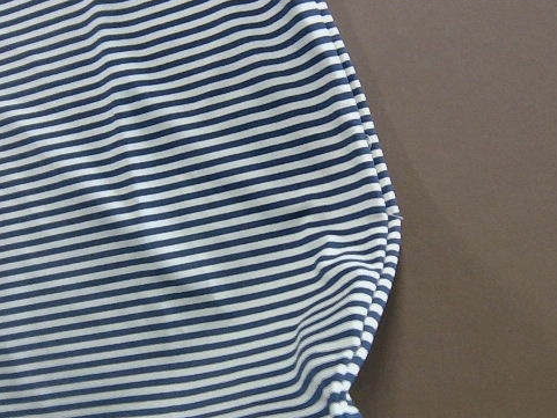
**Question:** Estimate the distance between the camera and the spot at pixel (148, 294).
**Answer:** 25.3 cm

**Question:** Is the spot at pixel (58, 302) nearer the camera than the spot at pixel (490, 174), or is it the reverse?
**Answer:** the spot at pixel (490, 174)

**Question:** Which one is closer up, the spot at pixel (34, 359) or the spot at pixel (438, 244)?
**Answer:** the spot at pixel (438, 244)

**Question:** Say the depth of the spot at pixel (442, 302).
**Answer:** 22.0 cm

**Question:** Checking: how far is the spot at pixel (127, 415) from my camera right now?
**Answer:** 24.8 cm

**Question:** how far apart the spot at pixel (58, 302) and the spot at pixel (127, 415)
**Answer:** 6.3 cm

